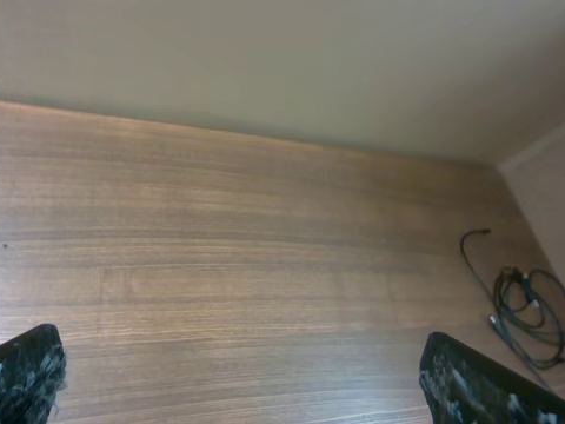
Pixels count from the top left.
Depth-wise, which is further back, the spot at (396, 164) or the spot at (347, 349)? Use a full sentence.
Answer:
Between the spot at (396, 164) and the spot at (347, 349), the object deeper in the scene is the spot at (396, 164).
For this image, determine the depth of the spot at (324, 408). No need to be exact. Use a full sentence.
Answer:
The spot at (324, 408) lies at roughly 541 millimeters from the camera.
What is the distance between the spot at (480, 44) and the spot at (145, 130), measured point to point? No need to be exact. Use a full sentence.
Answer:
The 3D distance between the spot at (480, 44) and the spot at (145, 130) comes to 592 millimeters.
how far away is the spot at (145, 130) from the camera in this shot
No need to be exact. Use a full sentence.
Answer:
The range from the camera to the spot at (145, 130) is 652 millimeters.
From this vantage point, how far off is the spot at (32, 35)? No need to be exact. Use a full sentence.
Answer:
In camera coordinates, the spot at (32, 35) has a depth of 499 millimeters.
